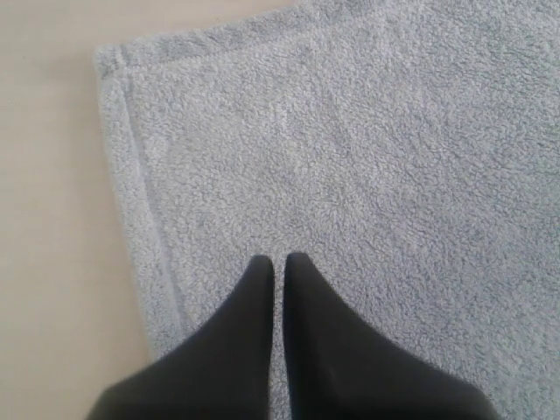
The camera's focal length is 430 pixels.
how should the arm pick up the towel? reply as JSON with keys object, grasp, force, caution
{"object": "towel", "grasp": "pinch the fabric at a corner or hemmed edge", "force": "light to moderate", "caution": "don't press the fingertips hard into the table"}

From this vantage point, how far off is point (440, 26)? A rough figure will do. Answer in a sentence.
The z-distance from the camera to point (440, 26) is 271 millimetres.

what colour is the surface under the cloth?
It's a light beige or tan.

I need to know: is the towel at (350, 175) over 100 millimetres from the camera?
Yes.

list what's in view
A towel lying on a flat surface, with dark gripper fingers at the bottom edge.

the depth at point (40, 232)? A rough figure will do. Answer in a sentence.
The image puts point (40, 232) at a depth of 245 millimetres.

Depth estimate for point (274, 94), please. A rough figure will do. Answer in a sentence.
Point (274, 94) has a depth from the camera of 260 millimetres.

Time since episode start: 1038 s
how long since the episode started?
It's been 1038 s since the episode started.

